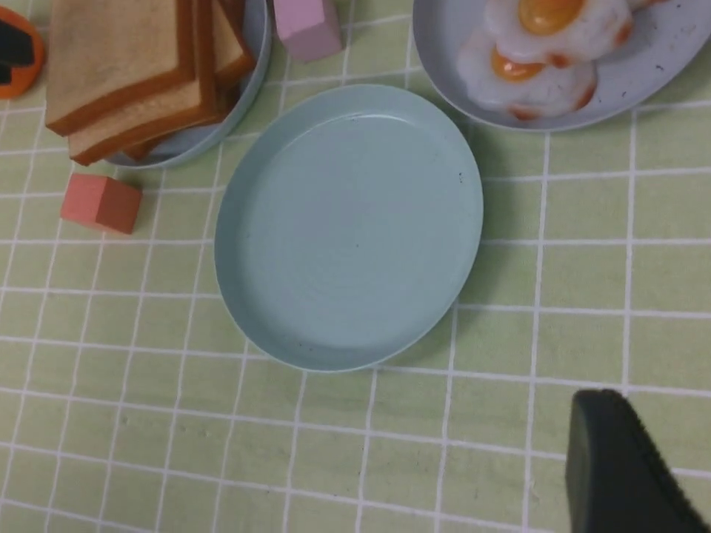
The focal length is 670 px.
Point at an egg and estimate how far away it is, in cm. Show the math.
Pixel: (534, 89)
Edge pixels: (456, 60), (588, 101)
Apparent span = sqrt((588 - 456)^2 + (101 - 60)^2) = 138 px
Actual span: about 8.8 cm
Depth = focal length * actual span / apparent span = 670 * 8.8 / 138 = 42.7 cm
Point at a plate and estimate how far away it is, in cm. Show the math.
Pixel: (346, 239)
Edge pixels: (260, 347), (438, 110)
Apparent span = sqrt((438 - 260)^2 + (347 - 110)^2) = 296 px
Actual span: about 18.5 cm
Depth = focal length * actual span / apparent span = 670 * 18.5 / 296 = 41.9 cm
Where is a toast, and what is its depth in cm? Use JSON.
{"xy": [119, 45], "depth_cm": 45.4}
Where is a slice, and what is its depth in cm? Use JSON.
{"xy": [162, 113], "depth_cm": 44.6}
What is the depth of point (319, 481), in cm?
40.4
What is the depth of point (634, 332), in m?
0.35
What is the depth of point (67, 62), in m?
0.47
